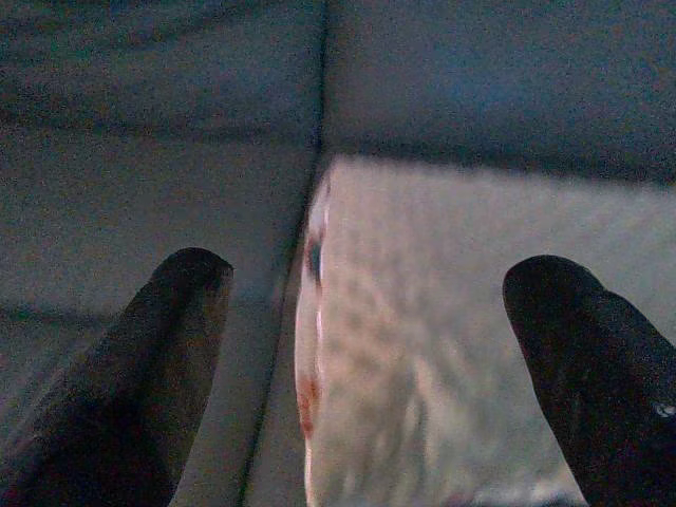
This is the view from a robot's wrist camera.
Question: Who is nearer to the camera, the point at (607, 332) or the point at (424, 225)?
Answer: The point at (607, 332)

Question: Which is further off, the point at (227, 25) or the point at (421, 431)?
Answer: The point at (227, 25)

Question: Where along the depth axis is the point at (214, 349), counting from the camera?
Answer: Roughly 0.088 metres

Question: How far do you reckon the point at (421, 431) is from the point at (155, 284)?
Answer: Roughly 0.117 metres

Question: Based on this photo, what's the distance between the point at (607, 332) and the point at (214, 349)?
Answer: Roughly 0.073 metres

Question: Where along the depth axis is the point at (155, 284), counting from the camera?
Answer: Roughly 0.081 metres

